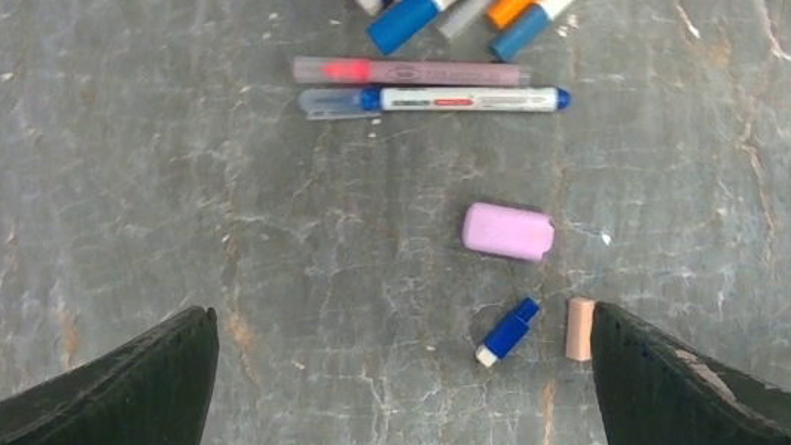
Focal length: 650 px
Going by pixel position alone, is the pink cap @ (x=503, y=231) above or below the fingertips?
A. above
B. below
A

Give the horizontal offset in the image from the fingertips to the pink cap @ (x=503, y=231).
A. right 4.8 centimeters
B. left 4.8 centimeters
A

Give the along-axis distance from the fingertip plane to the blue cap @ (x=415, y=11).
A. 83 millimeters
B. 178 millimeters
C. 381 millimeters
B

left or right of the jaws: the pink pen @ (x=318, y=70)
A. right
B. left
B

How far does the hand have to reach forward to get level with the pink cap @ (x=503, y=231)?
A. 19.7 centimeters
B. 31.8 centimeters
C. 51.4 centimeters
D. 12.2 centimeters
D

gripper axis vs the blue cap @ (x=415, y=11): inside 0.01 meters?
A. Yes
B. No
B

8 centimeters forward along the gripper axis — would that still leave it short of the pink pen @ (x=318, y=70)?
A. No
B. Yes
B

